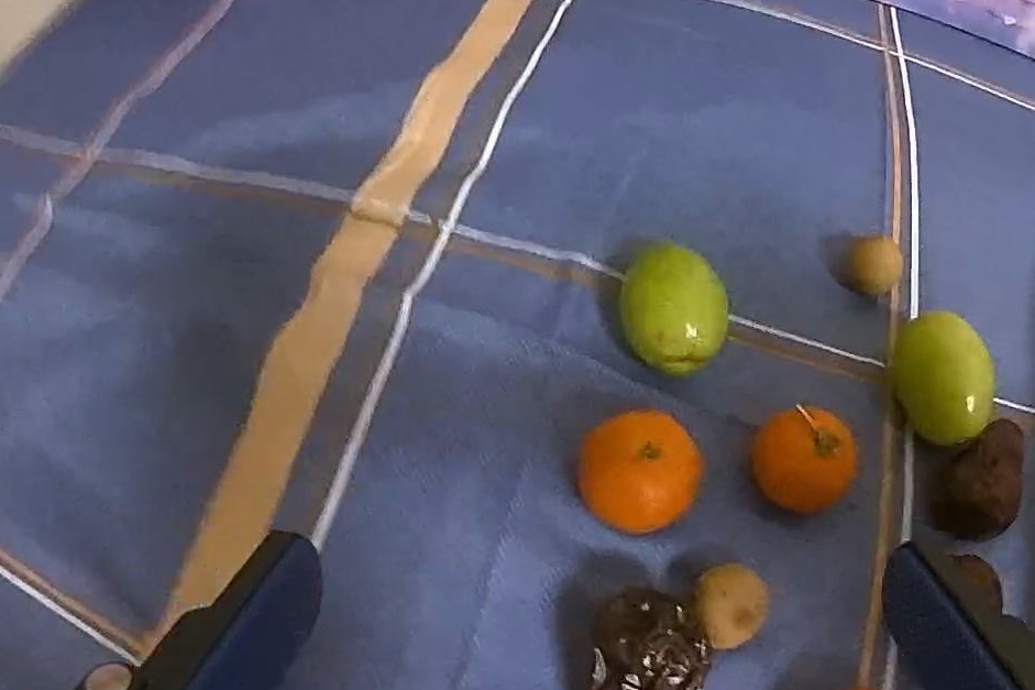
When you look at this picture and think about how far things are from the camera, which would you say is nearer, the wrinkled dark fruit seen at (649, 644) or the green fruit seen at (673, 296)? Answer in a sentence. Looking at the wrinkled dark fruit seen at (649, 644) and the green fruit seen at (673, 296), the camera sits closer to the wrinkled dark fruit.
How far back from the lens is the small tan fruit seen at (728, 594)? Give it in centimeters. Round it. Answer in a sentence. The small tan fruit seen at (728, 594) sits 20 cm from the camera.
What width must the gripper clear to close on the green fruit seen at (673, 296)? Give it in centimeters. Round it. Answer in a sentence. The width of the green fruit seen at (673, 296) is 4 cm.
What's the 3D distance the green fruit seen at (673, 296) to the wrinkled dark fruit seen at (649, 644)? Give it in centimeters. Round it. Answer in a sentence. The segment joining the green fruit seen at (673, 296) and the wrinkled dark fruit seen at (649, 644) has a length of 12 cm.
